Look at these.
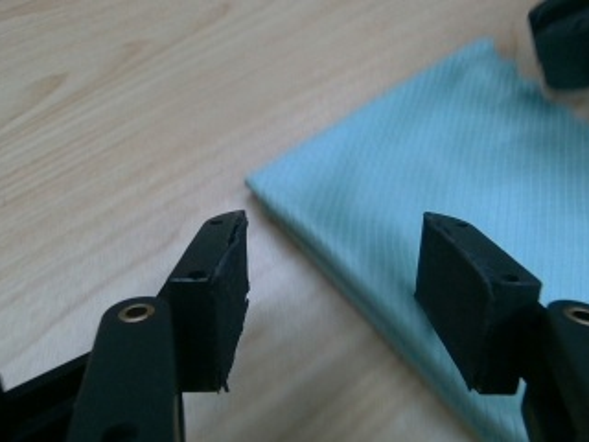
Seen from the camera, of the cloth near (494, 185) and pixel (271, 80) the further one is pixel (271, 80).
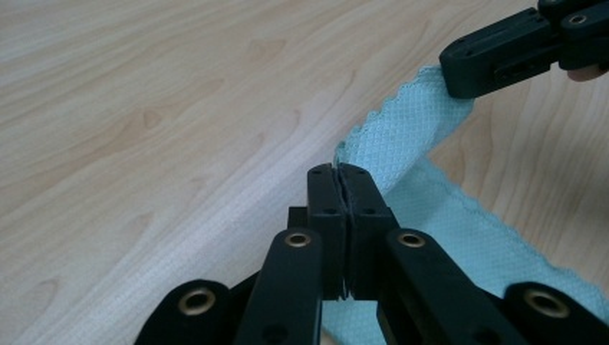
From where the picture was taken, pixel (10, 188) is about 0.17 metres away.
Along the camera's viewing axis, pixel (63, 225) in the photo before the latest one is 0.13 metres out.
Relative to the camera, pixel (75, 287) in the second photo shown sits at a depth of 0.15 metres.
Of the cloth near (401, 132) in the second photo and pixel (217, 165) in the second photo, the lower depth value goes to the cloth near (401, 132) in the second photo.
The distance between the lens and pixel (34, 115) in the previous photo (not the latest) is 0.16 metres.
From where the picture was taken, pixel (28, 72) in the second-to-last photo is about 0.17 metres away.
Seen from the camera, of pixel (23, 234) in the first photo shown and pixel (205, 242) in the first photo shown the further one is pixel (23, 234) in the first photo shown.
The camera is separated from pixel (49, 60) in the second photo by 0.22 metres.
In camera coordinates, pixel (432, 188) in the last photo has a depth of 0.20 metres.
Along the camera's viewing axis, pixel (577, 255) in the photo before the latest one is 0.13 metres out.
